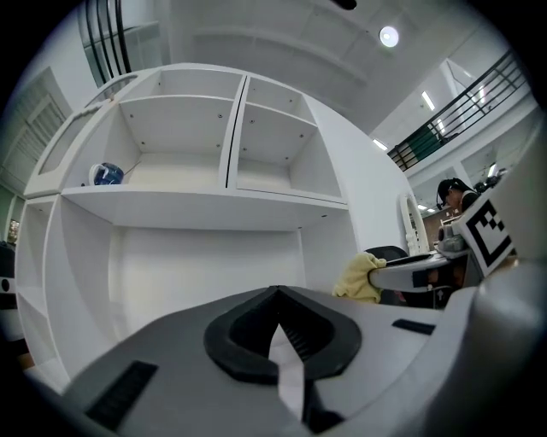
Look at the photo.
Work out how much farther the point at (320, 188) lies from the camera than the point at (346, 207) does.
About 8.3 centimeters
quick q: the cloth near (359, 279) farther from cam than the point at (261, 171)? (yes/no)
No
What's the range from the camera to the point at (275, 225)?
About 40.7 centimeters
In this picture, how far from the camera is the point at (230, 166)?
About 21.8 centimeters
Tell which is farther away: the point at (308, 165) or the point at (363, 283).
The point at (308, 165)
